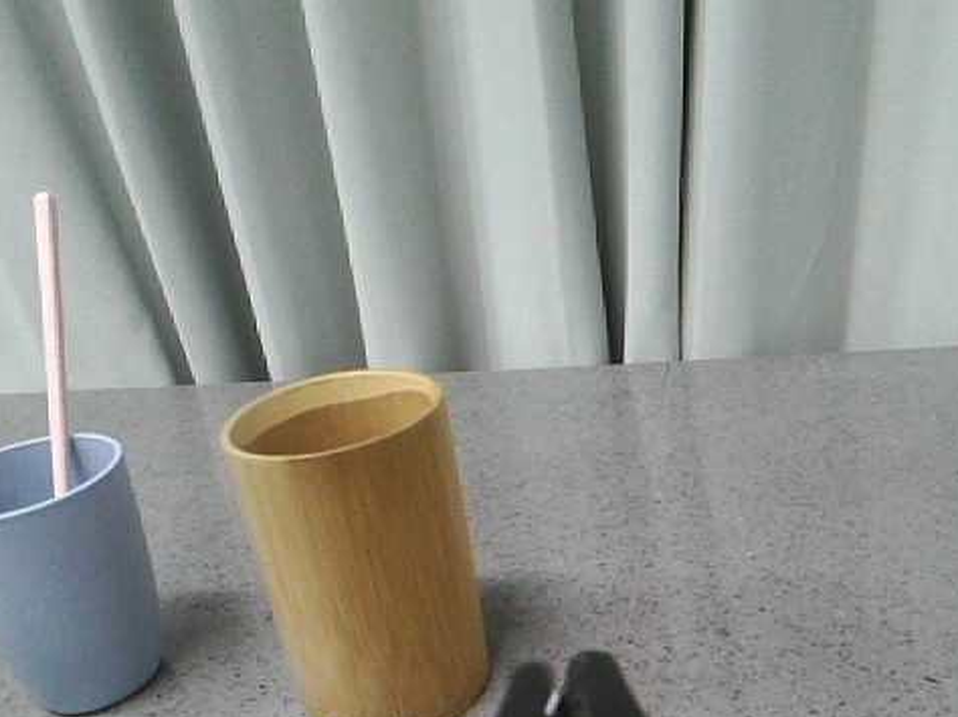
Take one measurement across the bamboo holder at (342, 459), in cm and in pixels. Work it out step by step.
Actual size ~ 7.7 cm
Edges: (267, 587), (468, 526)
Size in pixels = sqrt((468 - 267)**2 + (587 - 526)**2) = 210 px
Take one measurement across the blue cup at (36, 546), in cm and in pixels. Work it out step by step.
Actual size ~ 11.9 cm
Edges: (10, 445), (79, 711)
Size in pixels = sqrt((79 - 10)**2 + (711 - 445)**2) = 275 px
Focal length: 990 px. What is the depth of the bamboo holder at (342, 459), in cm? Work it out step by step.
Distance from the camera = focal length * actual size / size in pixels = 990 * 7.7 / 210 = 36.3 cm
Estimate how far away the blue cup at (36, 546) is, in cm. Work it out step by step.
Distance from the camera = focal length * actual size / size in pixels = 990 * 11.9 / 275 = 42.8 cm
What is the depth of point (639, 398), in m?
0.671
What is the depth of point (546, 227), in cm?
69.8
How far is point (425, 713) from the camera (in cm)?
38.7
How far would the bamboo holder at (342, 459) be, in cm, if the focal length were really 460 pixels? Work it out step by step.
Distance from the camera = focal length * actual size / size in pixels = 460 * 7.7 / 210 = 16.9 cm
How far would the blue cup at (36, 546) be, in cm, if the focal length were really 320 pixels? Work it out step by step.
Distance from the camera = focal length * actual size / size in pixels = 320 * 11.9 / 275 = 13.8 cm
